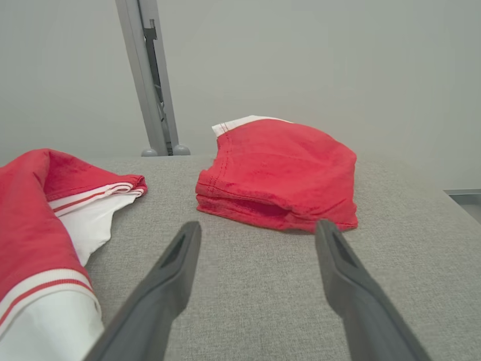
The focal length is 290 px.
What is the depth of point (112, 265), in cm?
22.6
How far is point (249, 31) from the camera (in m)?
0.566
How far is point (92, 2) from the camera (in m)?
0.505
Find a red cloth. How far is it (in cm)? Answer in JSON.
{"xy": [276, 184], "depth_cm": 26.6}
